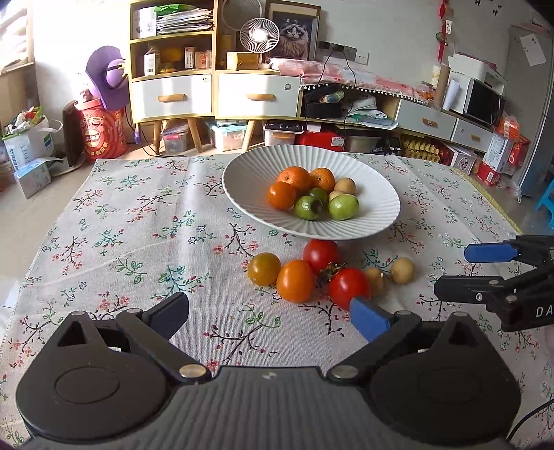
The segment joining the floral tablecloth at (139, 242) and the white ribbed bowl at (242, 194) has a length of 12.5cm.
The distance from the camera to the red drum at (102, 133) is 100.5cm.
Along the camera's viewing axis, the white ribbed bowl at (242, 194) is 27.6cm out.
